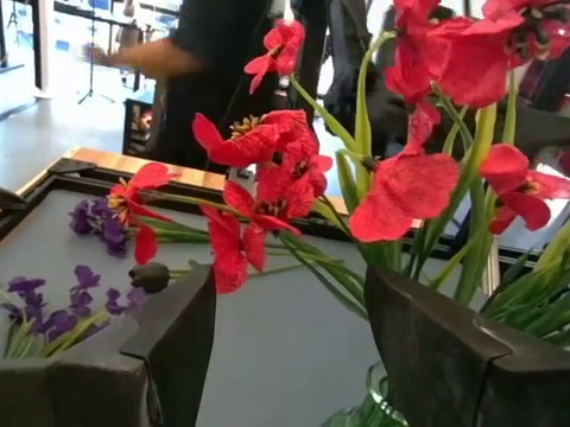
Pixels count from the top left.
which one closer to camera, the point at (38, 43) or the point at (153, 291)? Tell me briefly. The point at (153, 291) is the nearer one.
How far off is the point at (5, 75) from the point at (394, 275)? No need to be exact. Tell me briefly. approx 178 inches
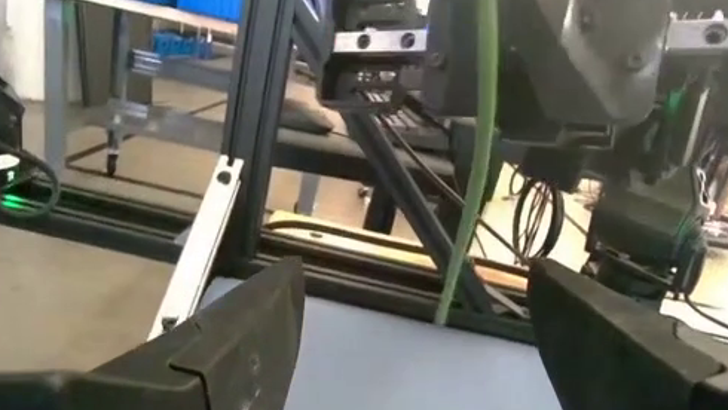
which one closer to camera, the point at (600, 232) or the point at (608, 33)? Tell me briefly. The point at (608, 33) is the nearer one.
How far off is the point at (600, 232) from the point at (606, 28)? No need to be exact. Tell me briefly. approx 14 inches
